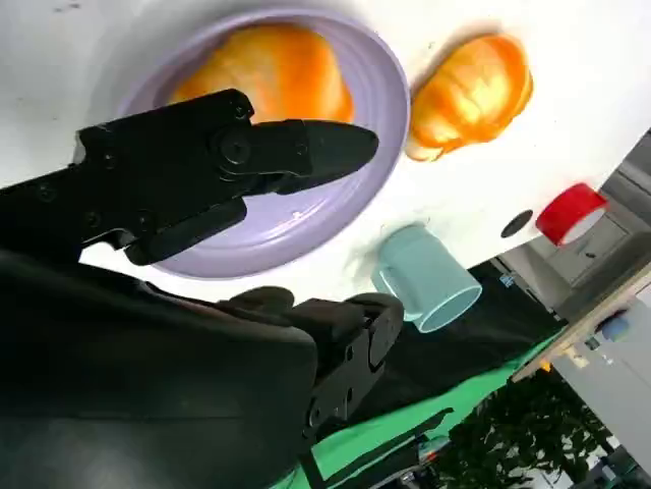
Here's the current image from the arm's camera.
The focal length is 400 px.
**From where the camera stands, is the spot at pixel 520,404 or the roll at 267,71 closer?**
roll at 267,71

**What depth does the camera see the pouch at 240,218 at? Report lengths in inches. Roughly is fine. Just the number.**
no pouch in view

